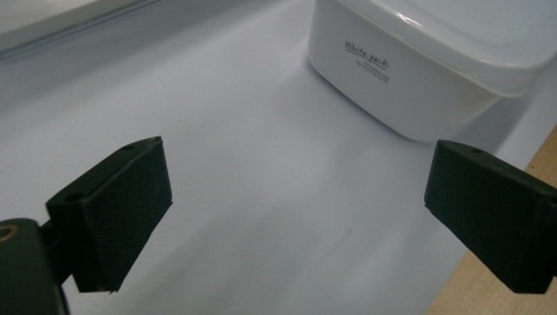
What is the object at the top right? A white lidded container
Checking: how far is the container at (421, 64) from my camera right now? 12.5 centimetres
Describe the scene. A white lidded container with small dark printed text sits on a smooth, pale surface. Two dark gripper fingers reach in from the left and right sides, with nothing between them. A strip of light brown, wood-like surface shows at the lower right.
Estimate, in the real 3D scene, the distance from the spot at (262, 208) to the container at (421, 64). 9.7 centimetres
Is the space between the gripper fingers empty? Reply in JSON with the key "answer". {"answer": "yes"}
